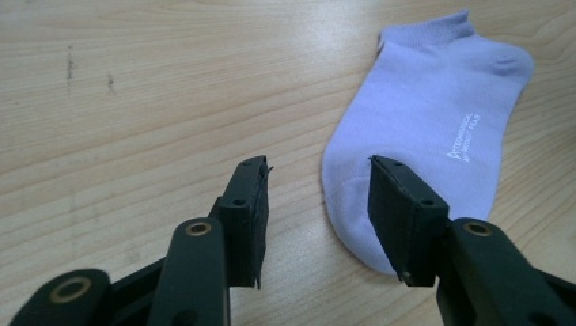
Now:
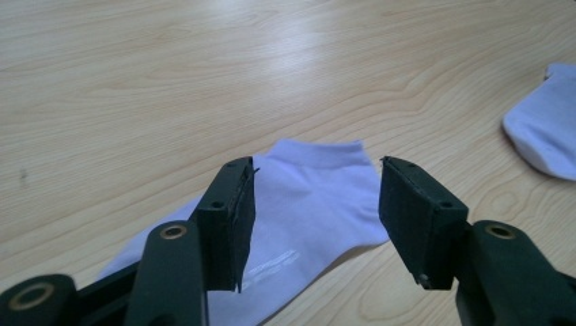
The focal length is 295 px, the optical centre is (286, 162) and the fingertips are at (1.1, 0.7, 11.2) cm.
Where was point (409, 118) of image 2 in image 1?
[544, 67]
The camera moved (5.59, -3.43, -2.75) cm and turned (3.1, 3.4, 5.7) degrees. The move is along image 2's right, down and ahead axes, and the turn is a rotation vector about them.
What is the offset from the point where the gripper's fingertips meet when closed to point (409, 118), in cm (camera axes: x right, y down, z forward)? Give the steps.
Same point in image 1: (544, 67)
Lens distortion: small
Corrected for the turn = (544, 67) rotated by (-3.1, -3.4, -5.7) degrees = (502, 66)
Parallax in x = 502 - 409 = 93 px
Pixels from centre = 502 - 286 = 216 px
Depth = (focal length * move right - pixels from centre * move ahead) / parallax = (295 * 5.59 - 216 * (-2.75)) / 93 = (1649.05 - (-594)) / 93 = 2243.05 / 93 = 24.1 cm
Right of the camera = (x - centre x) * depth / focal length = (409 - 286) * 24.1 / 295 = 10.0 cm
Down from the camera = (y - centre y) * depth / focal length = (118 - 162) * 24.1 / 295 = -3.6 cm
Offset = (right, down, depth) - fingertips = (10.0, -3.6, 24.1) - (1.1, 0.7, 11.2) = (8.9, -4.3, 12.9) cm
If I closed now, would that point be between the fingertips? no
